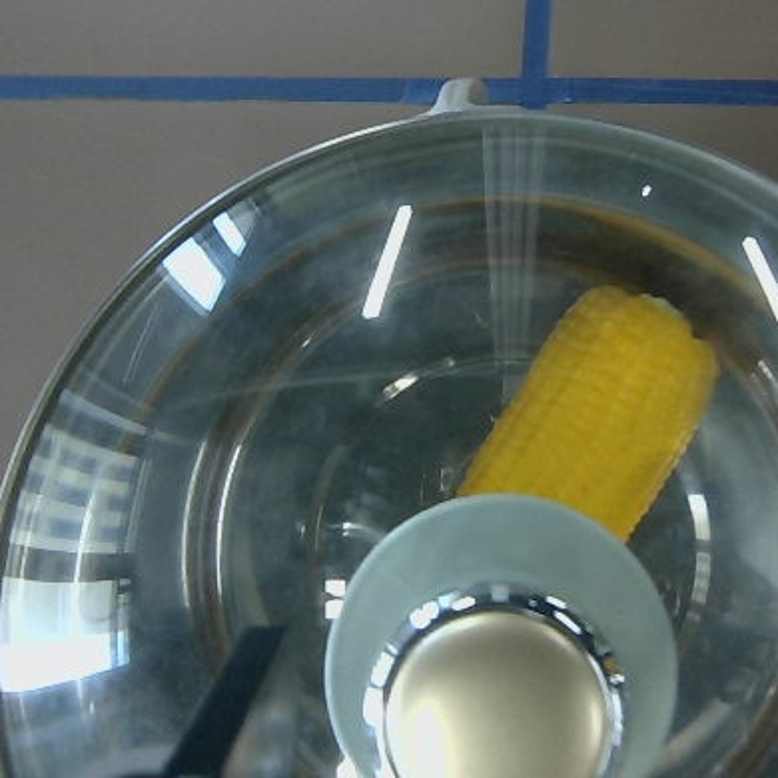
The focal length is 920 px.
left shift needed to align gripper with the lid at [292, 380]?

yes

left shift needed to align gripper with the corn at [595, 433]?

no

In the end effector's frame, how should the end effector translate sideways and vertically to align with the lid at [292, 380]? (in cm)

left 7.7 cm / up 2.2 cm

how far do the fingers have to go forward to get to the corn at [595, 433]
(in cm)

9.6 cm

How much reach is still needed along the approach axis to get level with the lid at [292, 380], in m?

0.128 m

